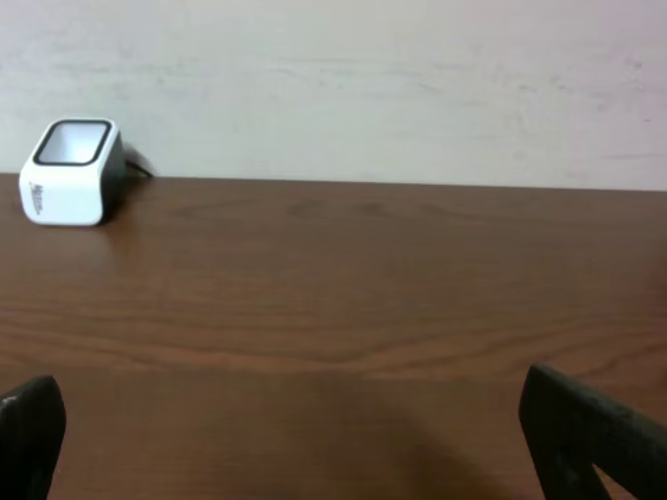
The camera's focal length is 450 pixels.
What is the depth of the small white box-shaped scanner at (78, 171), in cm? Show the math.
Physical size ≈ 10.4 cm
Edges: (23, 169), (123, 174)
Size in pixels = sqrt((123 - 23)^2 + (174 - 169)^2) = 100 px
Distance = focal length * physical size / size in pixels = 450 * 10.4 / 100 = 46.8 cm
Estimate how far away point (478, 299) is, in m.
0.396
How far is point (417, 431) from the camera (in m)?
0.280
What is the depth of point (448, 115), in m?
0.558
